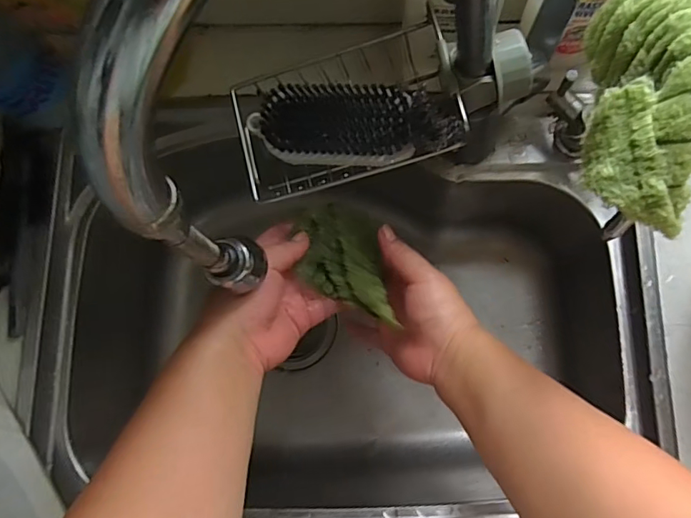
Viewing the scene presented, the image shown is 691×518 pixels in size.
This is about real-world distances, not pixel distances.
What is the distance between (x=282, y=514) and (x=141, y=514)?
0.228 meters

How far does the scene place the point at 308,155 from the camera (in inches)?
15.93

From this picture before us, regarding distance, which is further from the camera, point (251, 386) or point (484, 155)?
point (484, 155)

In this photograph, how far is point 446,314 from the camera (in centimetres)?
38.3

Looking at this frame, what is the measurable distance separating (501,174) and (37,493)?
0.495m

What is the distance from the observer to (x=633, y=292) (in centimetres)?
45.5

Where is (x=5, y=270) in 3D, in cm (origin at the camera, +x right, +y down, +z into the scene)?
(-31.1, 0.9, 51.3)

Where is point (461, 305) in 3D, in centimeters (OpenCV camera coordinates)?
(9.2, 3.6, 39.0)

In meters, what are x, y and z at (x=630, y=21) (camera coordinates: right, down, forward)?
(0.159, -0.133, 0.262)

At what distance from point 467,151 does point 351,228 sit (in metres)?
0.155

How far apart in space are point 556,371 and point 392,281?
273 mm

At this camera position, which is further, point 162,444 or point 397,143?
point 397,143

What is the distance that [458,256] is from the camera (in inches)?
25.66

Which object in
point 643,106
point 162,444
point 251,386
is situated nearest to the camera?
point 643,106

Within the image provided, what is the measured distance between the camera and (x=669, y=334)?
440mm

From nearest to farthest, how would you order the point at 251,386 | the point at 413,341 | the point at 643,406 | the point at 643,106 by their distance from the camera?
the point at 643,106 < the point at 251,386 < the point at 413,341 < the point at 643,406

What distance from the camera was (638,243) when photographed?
45.5 cm

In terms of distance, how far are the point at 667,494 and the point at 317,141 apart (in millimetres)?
322

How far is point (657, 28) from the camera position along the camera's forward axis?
0.239m

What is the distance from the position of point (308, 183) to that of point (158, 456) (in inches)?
8.94

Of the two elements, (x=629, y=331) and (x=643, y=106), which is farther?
(x=629, y=331)

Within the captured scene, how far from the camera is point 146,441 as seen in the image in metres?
0.296

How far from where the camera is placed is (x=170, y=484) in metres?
0.283
